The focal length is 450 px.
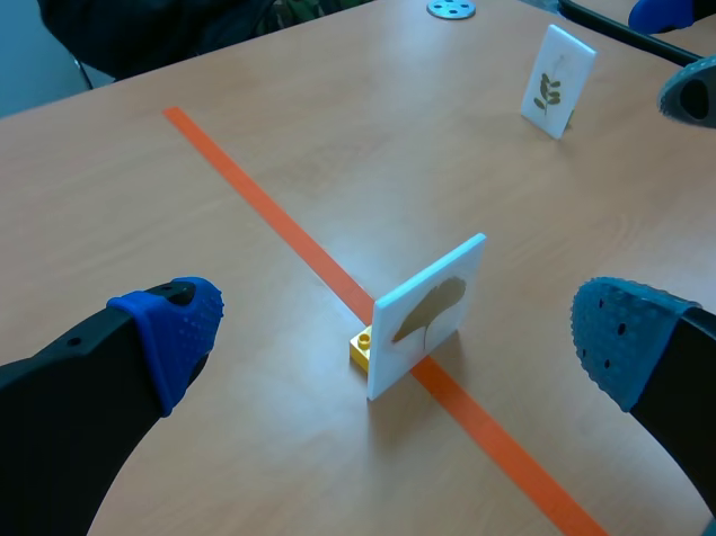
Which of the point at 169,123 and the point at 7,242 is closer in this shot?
the point at 7,242

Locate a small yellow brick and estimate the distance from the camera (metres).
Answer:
(361, 348), 0.298 metres

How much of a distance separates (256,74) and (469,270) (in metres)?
0.411

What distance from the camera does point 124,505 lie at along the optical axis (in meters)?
0.254

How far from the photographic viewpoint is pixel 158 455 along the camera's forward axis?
27.2cm

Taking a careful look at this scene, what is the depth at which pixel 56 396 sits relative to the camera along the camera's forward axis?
67 mm

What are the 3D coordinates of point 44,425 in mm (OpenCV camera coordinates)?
(-47, 23, 65)

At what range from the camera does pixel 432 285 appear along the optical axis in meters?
0.253

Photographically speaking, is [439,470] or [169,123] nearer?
[439,470]

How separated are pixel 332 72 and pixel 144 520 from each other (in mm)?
499

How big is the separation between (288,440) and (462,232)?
0.740ft

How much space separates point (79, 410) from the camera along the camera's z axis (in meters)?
0.071

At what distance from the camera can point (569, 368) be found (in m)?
0.310

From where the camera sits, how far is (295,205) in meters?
0.408

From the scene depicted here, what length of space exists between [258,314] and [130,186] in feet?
0.661

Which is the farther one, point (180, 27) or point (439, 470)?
point (180, 27)

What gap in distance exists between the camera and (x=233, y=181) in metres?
0.427

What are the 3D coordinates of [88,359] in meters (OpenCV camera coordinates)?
(-0.045, 0.015, 0.073)
